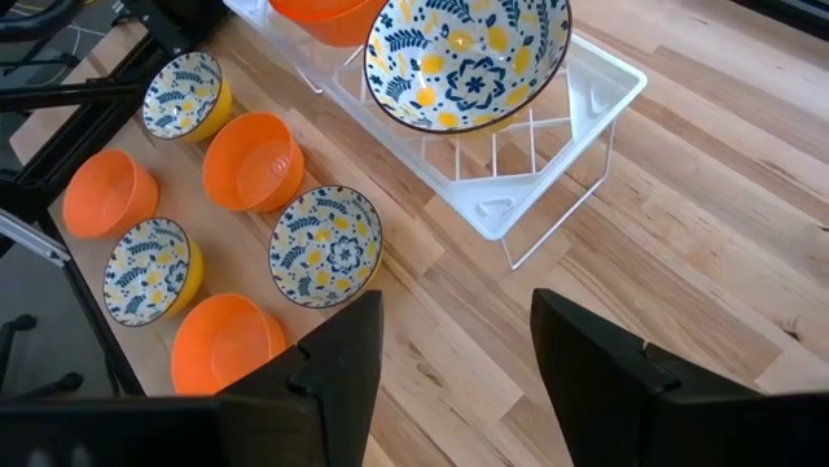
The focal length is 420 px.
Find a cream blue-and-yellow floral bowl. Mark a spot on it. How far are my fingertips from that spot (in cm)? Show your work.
Where the fingertips would meet: at (465, 306), depth ≈ 10.9 cm
Cream blue-and-yellow floral bowl: at (327, 239), depth ≈ 44.7 cm
Forward = object depth - fingertip depth = 44.7 - 10.9 = 33.8 cm
Right of the fingertips ≈ -11.5 cm
Down from the fingertips ≈ -1.3 cm
Straight-line distance = √(forward² + right² + down²) = √(33.8² + (-11.5)² + (-1.3)²) = 35.7 cm
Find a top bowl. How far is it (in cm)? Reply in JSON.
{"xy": [188, 99], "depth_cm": 56.0}
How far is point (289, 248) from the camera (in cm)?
43.2
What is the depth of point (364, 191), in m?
0.465
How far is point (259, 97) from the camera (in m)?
0.553
